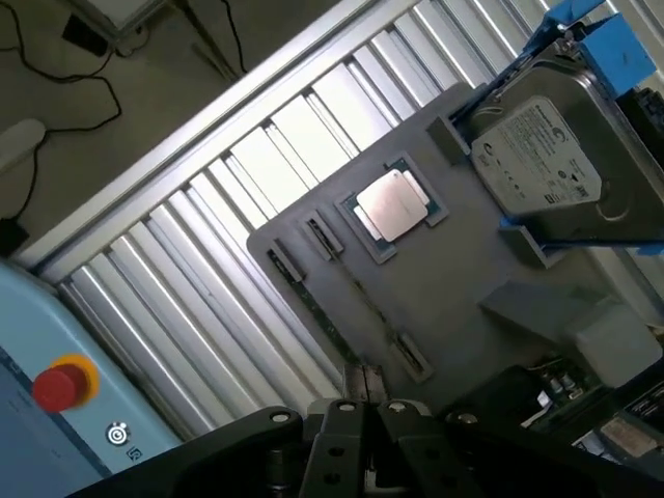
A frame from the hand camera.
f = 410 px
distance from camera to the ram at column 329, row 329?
approximately 30.9 cm
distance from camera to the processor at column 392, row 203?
approximately 29.1 cm
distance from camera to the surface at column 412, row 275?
approximately 30.6 cm
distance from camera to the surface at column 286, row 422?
approximately 9.8 cm
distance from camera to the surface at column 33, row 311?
approximately 27.4 cm
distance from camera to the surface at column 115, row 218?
approximately 31.4 cm
